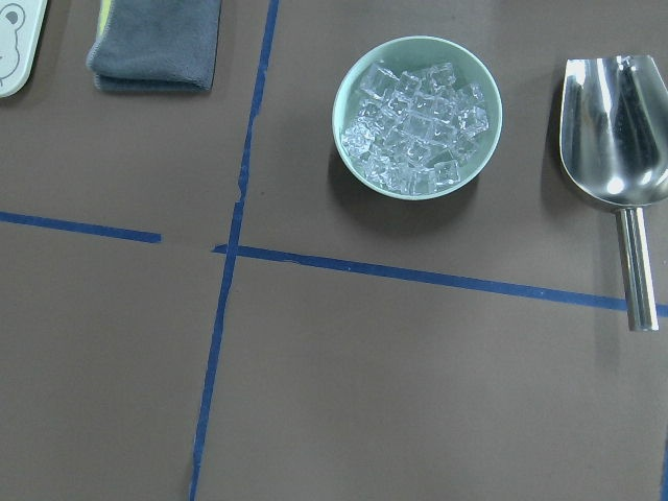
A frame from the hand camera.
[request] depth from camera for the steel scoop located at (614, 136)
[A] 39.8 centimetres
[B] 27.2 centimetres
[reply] [A] 39.8 centimetres
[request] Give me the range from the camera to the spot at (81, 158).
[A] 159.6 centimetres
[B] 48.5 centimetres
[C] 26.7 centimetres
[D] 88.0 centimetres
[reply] [B] 48.5 centimetres
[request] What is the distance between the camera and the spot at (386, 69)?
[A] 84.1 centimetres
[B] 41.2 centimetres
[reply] [B] 41.2 centimetres
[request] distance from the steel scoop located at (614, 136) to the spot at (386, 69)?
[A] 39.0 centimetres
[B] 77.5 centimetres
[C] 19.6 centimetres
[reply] [C] 19.6 centimetres
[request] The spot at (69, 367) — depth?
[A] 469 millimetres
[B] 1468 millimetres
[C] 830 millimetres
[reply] [A] 469 millimetres
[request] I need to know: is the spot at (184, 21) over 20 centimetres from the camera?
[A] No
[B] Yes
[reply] [B] Yes
